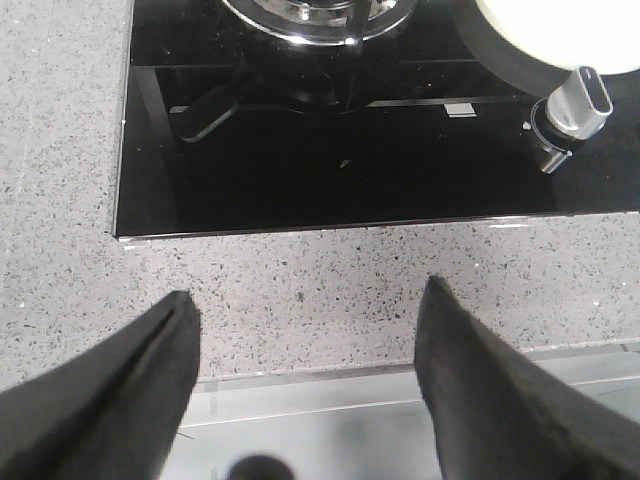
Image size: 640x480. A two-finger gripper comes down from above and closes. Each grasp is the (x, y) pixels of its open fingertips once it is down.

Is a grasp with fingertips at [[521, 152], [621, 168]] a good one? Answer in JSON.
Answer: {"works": false, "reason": "misses"}

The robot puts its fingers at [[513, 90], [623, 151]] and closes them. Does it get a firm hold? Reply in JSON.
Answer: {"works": true}

